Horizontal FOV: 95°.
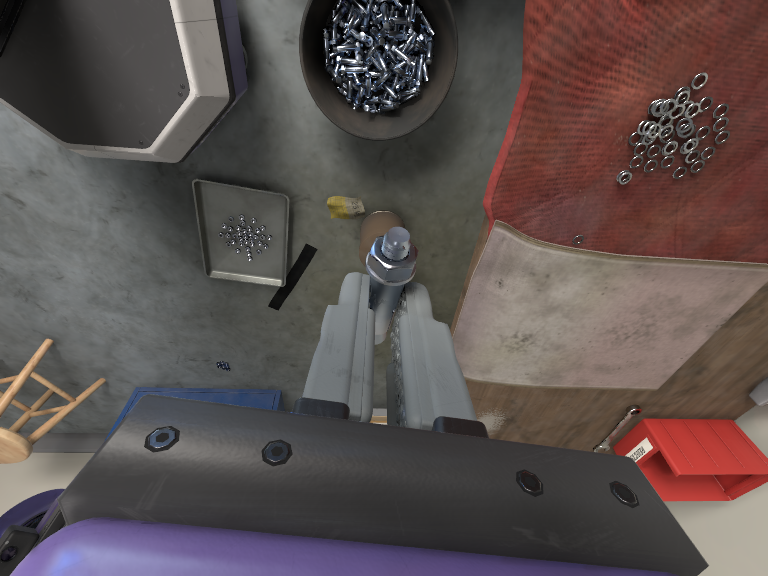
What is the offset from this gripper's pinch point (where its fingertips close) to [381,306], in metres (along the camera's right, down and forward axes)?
(0.000, 0.000, -0.008)

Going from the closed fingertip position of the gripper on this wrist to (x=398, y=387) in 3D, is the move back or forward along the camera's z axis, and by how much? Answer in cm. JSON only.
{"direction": "back", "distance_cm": 3.9}

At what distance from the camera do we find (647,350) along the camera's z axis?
2.117ft

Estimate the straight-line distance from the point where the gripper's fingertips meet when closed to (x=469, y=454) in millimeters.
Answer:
94

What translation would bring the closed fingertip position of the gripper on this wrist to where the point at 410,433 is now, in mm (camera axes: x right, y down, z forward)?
(6, 19, -88)

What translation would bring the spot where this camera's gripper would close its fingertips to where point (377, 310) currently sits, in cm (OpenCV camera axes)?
(-0.2, 0.2, -0.5)

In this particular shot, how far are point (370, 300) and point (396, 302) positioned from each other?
0.011 metres

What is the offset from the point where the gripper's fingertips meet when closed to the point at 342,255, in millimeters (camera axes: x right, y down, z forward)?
(-144, -122, 1075)

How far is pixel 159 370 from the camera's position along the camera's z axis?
1.598m

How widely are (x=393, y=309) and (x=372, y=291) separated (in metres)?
0.015

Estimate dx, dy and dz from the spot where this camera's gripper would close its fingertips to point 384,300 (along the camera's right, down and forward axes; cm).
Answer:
(0.1, -0.3, -1.2)

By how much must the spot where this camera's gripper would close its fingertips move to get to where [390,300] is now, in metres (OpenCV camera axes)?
(0.004, -0.003, -0.011)

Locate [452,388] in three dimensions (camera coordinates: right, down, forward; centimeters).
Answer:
(1.8, 2.6, 9.2)

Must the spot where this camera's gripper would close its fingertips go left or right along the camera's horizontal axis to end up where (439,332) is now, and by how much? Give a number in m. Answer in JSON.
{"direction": "right", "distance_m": 0.020}

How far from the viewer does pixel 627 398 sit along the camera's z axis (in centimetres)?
75.1

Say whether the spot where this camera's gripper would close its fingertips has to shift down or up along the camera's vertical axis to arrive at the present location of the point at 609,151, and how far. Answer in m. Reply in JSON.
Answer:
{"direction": "up", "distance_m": 0.164}

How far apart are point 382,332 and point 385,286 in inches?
1.43

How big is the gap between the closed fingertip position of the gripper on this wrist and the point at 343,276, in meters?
1.146

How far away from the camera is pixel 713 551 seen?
90.6cm

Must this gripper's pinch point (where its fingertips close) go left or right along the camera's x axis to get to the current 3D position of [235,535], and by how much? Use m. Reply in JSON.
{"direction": "left", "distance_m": 0.018}
